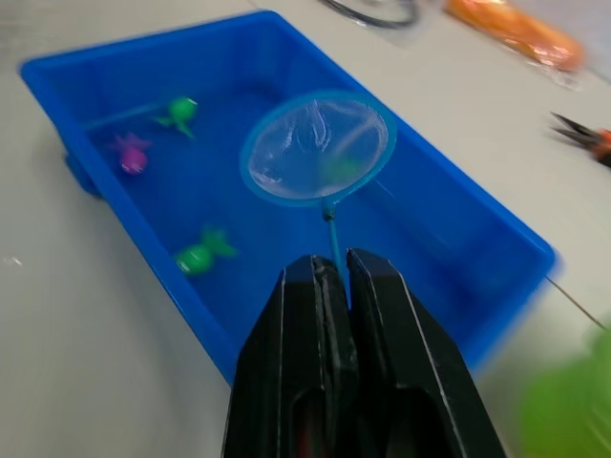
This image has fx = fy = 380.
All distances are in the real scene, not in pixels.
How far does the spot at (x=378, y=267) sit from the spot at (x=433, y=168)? It's about 19.5 cm.
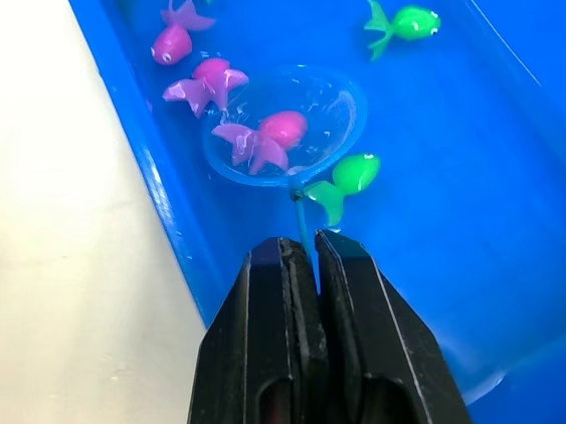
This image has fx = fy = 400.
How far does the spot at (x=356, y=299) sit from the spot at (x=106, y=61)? It's about 16.6 cm.
